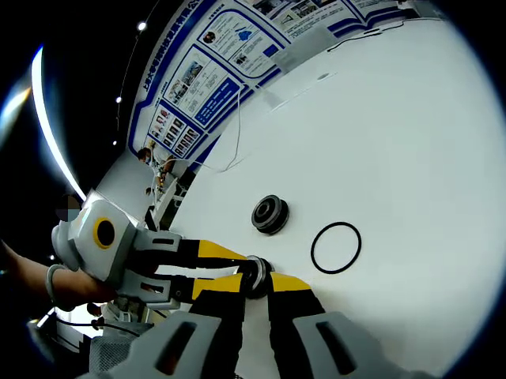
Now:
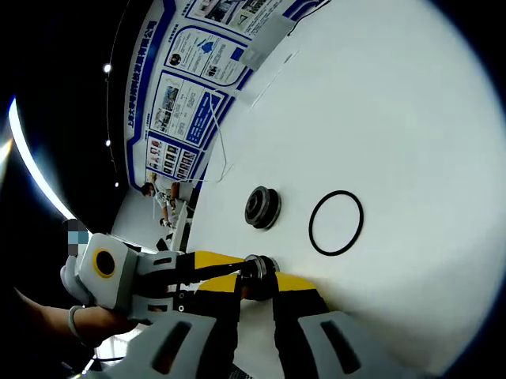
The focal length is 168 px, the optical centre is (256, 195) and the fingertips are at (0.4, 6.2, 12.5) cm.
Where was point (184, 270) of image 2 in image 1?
[185, 255]
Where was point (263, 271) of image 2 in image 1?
[263, 273]
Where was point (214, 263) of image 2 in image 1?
[218, 255]
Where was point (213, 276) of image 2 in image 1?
[215, 267]
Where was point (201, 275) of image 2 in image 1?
[200, 263]
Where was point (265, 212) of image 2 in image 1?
[274, 220]
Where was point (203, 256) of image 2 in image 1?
[208, 246]
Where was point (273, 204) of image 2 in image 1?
[282, 215]
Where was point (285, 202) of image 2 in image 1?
[293, 216]
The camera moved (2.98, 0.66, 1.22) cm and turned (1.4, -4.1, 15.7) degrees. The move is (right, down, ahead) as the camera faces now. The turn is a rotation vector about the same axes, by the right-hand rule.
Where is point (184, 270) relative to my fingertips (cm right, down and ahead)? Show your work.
In image 1: (185, 255)
Lens distortion: too large to triangulate
Estimated depth ≈ 13.9 cm
Right of the camera ≈ -6.9 cm
Down from the camera ≈ 7.2 cm
From the fingertips = (right, down, depth) − fingertips = (-6.9, 7.2, 13.9) − (0.4, 6.2, 12.5) = (-7.3, 1.0, 1.4) cm
Would the fingertips close on that exact spot? no
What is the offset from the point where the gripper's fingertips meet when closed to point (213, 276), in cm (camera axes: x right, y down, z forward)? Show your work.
In image 1: (215, 267)
Lens distortion: too large to triangulate
Estimated depth ≈ 13.8 cm
Right of the camera ≈ -4.0 cm
Down from the camera ≈ 7.5 cm
From the fingertips = (right, down, depth) − fingertips = (-4.0, 7.5, 13.8) − (0.4, 6.2, 12.5) = (-4.4, 1.3, 1.3) cm
Would the fingertips close on that exact spot? maybe
